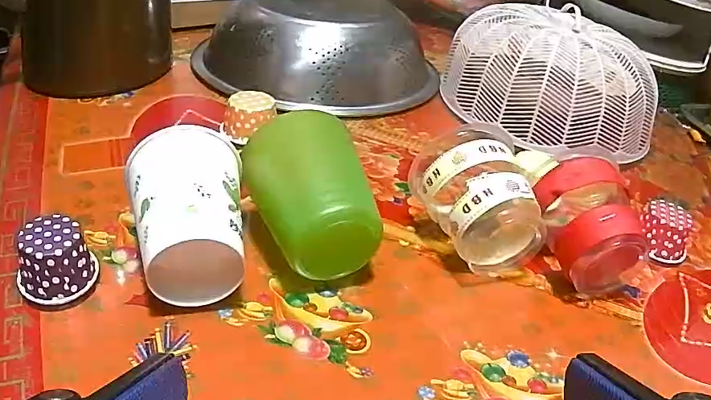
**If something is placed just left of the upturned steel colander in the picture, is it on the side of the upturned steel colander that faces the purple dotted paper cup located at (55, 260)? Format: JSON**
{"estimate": "yes"}

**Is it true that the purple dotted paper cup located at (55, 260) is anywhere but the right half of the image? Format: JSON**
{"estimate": "yes"}

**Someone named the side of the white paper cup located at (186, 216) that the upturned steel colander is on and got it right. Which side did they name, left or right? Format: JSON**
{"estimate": "right"}

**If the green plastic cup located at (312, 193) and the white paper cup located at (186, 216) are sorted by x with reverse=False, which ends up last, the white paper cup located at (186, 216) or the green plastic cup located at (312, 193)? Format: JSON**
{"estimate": "the green plastic cup"}

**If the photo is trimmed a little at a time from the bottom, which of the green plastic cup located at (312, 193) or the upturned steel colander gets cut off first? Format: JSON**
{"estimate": "the green plastic cup"}

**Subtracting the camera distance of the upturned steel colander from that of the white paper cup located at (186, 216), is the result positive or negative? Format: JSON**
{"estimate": "negative"}

